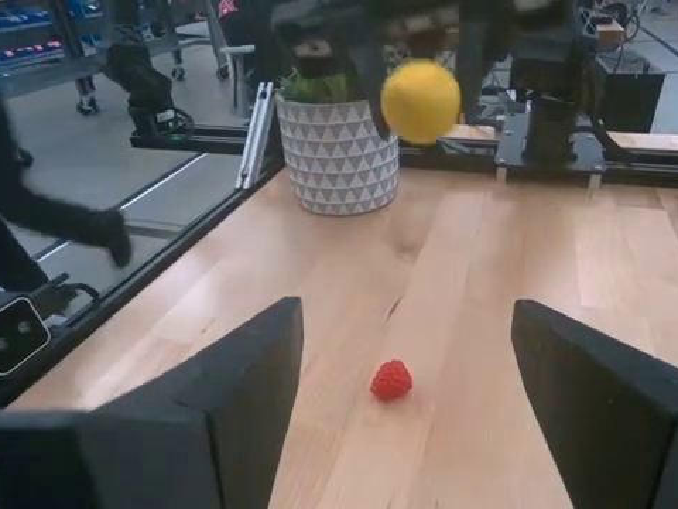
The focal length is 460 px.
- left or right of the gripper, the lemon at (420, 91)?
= right
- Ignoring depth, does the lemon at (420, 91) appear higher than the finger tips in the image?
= yes
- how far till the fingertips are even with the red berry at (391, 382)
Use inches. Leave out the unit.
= 5.9
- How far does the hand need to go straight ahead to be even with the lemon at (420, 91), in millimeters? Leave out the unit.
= 154
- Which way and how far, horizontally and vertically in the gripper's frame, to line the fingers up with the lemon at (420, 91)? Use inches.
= right 0.6, up 2.0
